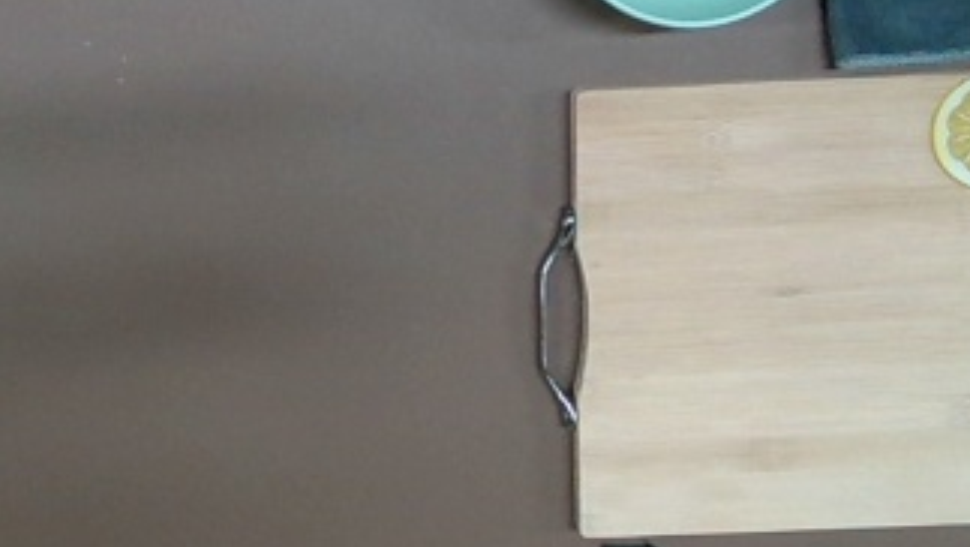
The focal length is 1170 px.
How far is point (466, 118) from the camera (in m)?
0.584
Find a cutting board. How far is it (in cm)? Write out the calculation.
Position in the image: (812, 323)
Endpoints: (895, 75), (912, 526)
Size in pixels = √((912 − 895)² + (526 − 75)²) = 451 px
Real size ≈ 23.7 cm
Distance from the camera = focal length × real size ÷ size in pixels = 1170 × 23.7 ÷ 451 = 61.5 cm
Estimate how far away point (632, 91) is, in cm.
56.9
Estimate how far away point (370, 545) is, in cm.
62.1
